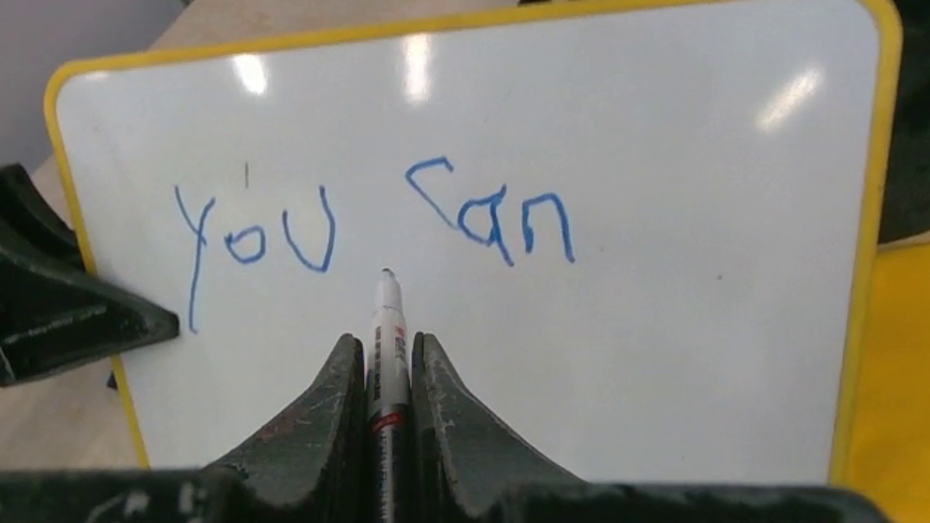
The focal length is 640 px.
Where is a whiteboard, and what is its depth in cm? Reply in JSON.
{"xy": [597, 162], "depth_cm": 24.0}
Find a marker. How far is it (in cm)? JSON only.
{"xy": [387, 381], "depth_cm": 11.2}
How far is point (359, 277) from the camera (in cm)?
28.8
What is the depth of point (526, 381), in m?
0.28
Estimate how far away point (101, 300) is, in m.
0.31
